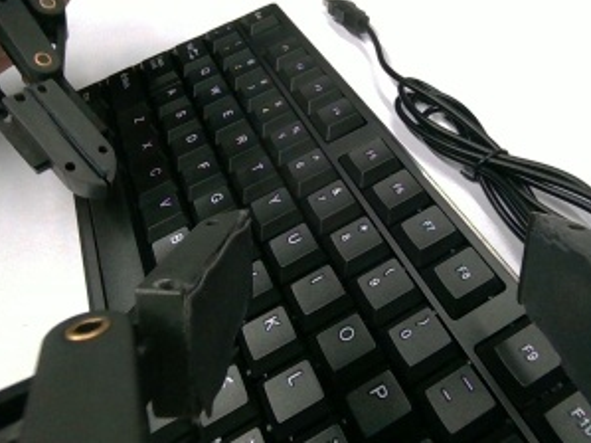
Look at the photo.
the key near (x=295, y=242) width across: 1.5 cm
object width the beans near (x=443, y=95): Not in frame
